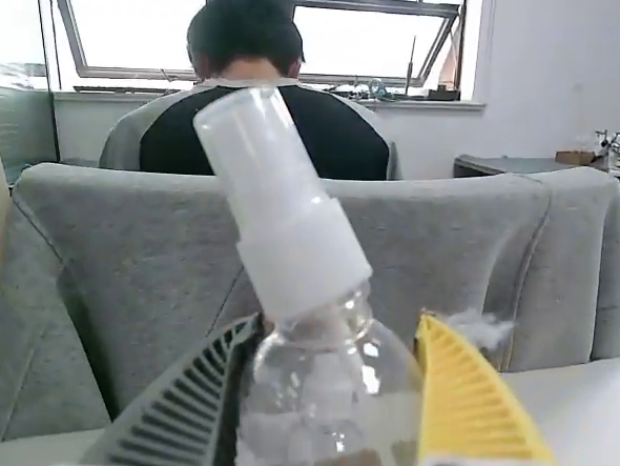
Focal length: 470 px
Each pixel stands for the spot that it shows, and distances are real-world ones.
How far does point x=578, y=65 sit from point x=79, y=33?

Close to 2.22 metres.

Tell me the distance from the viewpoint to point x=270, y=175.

It's roughly 0.12 metres from the lens.

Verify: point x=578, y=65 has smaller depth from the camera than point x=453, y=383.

no

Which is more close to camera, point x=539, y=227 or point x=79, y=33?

Point x=539, y=227 is in front.

